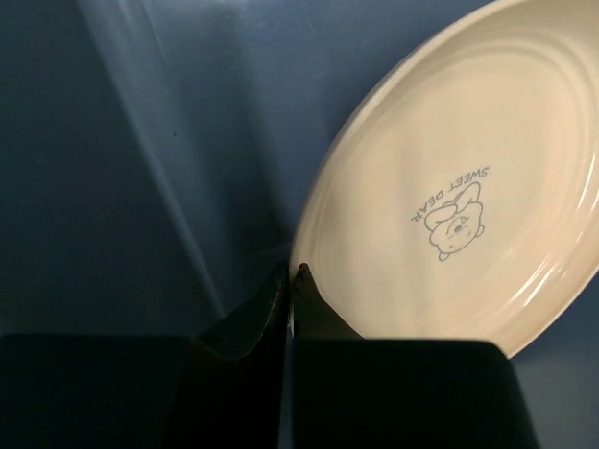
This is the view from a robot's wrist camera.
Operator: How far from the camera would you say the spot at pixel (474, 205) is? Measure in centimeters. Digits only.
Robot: 18.3
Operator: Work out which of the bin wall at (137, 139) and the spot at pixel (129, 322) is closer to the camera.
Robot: bin wall at (137, 139)
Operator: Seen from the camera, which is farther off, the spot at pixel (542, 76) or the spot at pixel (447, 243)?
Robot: spot at pixel (447, 243)
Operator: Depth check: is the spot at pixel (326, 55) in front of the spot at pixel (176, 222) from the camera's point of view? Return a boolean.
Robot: true
